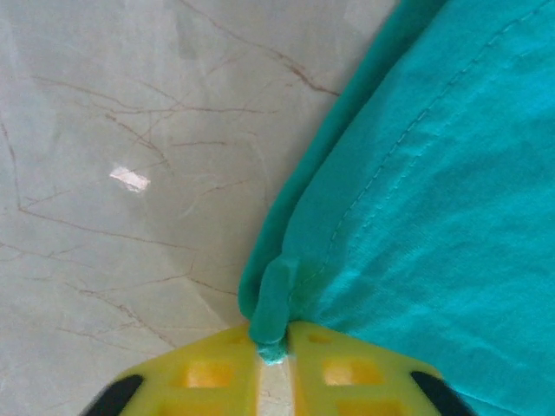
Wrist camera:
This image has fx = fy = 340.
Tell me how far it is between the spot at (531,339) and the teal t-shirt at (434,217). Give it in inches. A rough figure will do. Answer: 2 in.
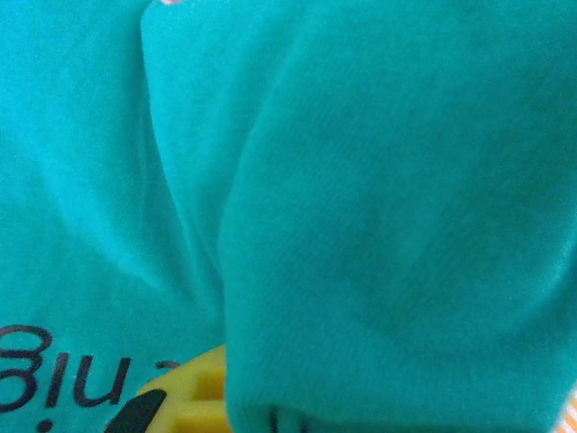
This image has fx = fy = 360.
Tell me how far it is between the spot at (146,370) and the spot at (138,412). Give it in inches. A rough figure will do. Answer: 2 in.
